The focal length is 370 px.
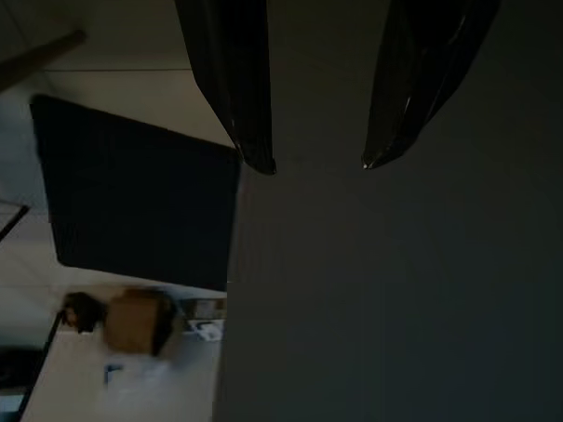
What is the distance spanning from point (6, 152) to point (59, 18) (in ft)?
1.285

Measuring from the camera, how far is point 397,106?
80 millimetres

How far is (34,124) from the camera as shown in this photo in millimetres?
884

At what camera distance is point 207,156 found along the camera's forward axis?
95.6 centimetres

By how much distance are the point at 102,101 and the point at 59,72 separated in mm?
99

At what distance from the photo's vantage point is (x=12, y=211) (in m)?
1.127

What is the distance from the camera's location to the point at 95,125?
0.889 m

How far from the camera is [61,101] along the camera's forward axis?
846 millimetres

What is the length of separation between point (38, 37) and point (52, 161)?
31.0 centimetres

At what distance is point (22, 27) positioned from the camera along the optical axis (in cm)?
77.1

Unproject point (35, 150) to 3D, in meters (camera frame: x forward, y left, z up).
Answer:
(0.939, 0.619, 0.154)

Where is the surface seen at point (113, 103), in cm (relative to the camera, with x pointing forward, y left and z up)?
(85.3, 38.3, 24.6)

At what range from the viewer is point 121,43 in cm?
77.7

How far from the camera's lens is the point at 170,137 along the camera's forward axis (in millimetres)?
914

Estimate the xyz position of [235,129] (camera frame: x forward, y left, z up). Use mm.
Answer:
(83, 10, 18)

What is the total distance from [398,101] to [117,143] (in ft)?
3.151
